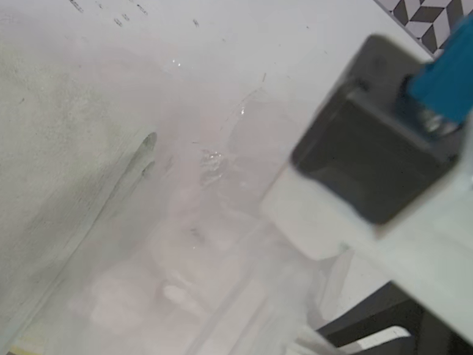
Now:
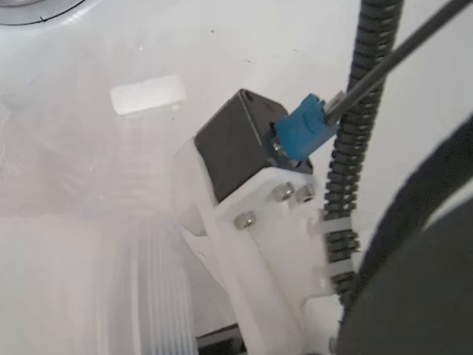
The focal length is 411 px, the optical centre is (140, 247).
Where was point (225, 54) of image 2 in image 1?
[303, 43]
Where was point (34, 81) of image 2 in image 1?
[180, 5]
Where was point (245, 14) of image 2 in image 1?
[318, 27]
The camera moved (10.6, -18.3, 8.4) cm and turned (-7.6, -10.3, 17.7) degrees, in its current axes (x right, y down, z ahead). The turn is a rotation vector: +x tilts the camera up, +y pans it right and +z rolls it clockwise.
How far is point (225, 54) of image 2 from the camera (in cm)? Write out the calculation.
Match in image 1: (303, 43)
Lens distortion: small, but non-square pixels can throw off triangulation
Depth ≈ 28.6 cm
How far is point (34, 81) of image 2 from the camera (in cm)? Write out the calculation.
Match in image 1: (180, 5)
Lens distortion: small, but non-square pixels can throw off triangulation
Depth ≈ 29.1 cm
